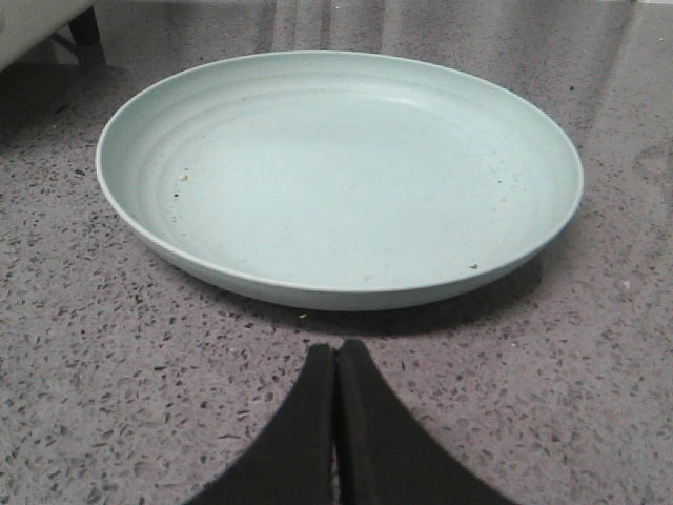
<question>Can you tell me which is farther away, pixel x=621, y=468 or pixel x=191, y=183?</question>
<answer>Pixel x=191, y=183</answer>
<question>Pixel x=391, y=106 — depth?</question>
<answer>11.6 in</answer>
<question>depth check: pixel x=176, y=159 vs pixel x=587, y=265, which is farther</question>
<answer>Pixel x=176, y=159</answer>
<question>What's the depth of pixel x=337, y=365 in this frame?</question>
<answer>4.0 in</answer>
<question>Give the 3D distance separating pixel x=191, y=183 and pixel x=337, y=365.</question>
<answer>6.1 in</answer>
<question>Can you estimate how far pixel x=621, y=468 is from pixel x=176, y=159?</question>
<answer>8.2 in</answer>
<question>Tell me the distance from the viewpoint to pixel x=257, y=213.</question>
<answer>8.6 in</answer>
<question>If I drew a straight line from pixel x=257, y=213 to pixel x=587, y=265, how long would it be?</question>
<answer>5.3 in</answer>
